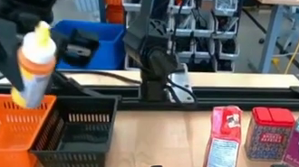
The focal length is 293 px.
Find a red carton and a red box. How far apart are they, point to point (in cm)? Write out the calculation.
Red carton: at (219, 154), depth ≈ 37.4 cm
Red box: at (269, 133), depth ≈ 48.7 cm
Gap in the image plane ≈ 9.9 cm
Depth gap = 48.7 − 37.4 = 11.3 cm
Total distance = √(gap in the image plane² + depth gap²) = √(9.9² + 11.3²) = 15.0 cm
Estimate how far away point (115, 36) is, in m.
2.26
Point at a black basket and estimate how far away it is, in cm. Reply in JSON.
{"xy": [81, 130], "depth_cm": 56.1}
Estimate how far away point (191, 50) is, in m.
2.17
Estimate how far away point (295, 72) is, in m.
2.95
